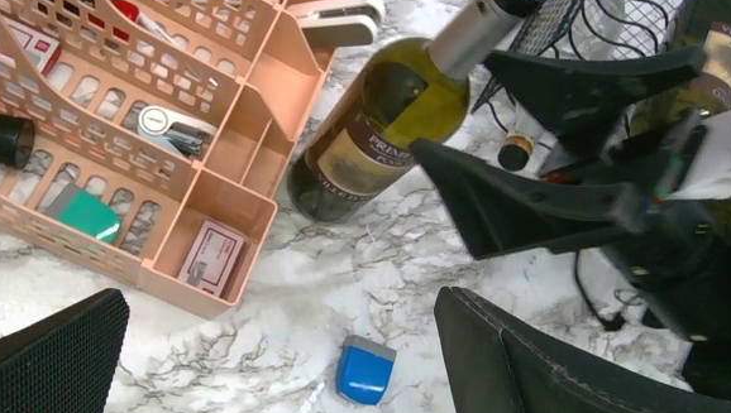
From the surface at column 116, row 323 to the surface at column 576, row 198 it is 21.9 centimetres.
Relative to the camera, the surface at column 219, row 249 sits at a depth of 44.2 centimetres.
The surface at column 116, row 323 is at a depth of 13.5 centimetres.
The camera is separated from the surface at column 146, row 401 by 40.1 centimetres.
